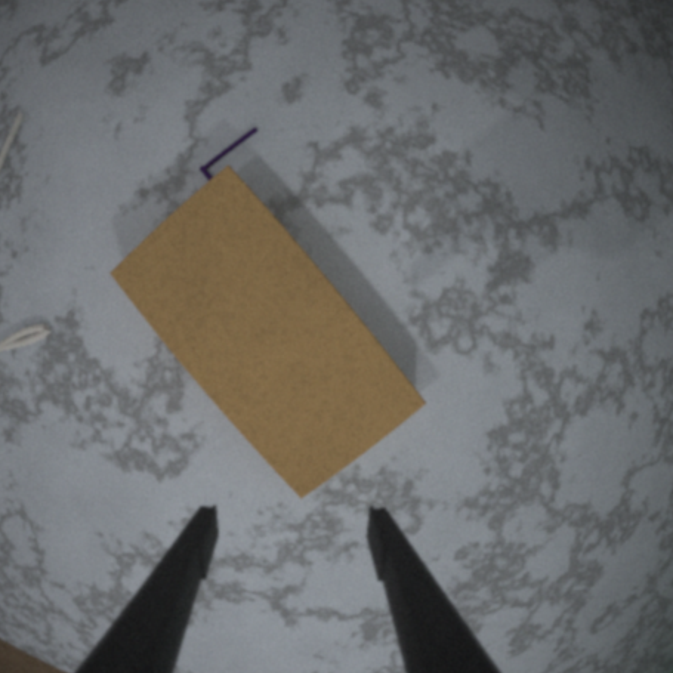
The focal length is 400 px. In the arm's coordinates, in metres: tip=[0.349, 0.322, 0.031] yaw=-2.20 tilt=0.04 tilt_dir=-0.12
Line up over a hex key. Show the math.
Hex key: pixel (224, 153)
Going straight down, the gripper lands at: (298, 408)
Gap right in the picture ≈ -0.041 m
Gap up in the picture ≈ 0.132 m
Picture right, in the arm's axes = (cos(yaw), sin(yaw)) = (cos(-2.20), sin(-2.20)) = (-0.589, -0.808)
Picture up, in the arm's axes = (-sin(yaw), cos(yaw)) = (0.808, -0.589)
Move = gap right × picture right + gap up × picture up = -0.041 × (-0.589, -0.808) + 0.132 × (0.808, -0.589) = (0.131, -0.045) m
New position = tip + move = (0.349, 0.322) + (0.131, -0.045) = (0.480, 0.277) m
Length of the move = √(0.131² + (-0.045)²) = 0.139 m
Already lined up (within 0.02 m)? 0.139 ≥ 0.02, so no
